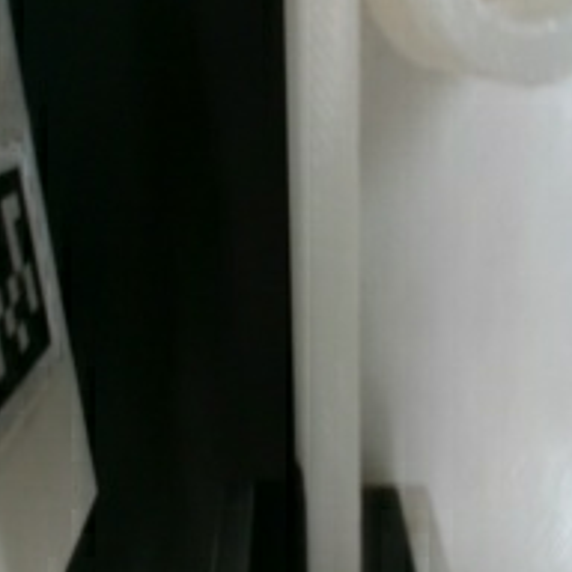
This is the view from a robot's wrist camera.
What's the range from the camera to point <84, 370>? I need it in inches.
4.0 in
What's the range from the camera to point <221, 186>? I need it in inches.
3.8 in
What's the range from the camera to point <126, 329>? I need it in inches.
4.0 in
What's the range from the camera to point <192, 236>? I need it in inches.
3.9 in
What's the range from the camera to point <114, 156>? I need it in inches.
3.8 in
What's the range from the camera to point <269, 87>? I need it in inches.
3.7 in
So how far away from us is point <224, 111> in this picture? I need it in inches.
3.7 in
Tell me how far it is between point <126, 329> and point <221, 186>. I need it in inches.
1.1 in
